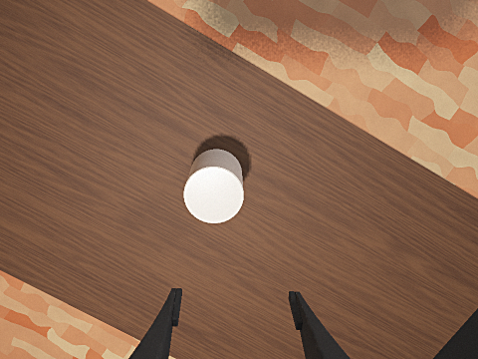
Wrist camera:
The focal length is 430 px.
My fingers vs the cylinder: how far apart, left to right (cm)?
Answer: 1.1 left
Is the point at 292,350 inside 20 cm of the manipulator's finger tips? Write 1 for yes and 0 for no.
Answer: 0
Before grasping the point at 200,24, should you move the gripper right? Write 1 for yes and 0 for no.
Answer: 0
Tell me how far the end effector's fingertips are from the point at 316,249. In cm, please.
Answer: 35.2
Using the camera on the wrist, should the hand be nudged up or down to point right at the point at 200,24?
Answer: up
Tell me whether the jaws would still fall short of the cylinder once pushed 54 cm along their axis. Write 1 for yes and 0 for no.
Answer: 0
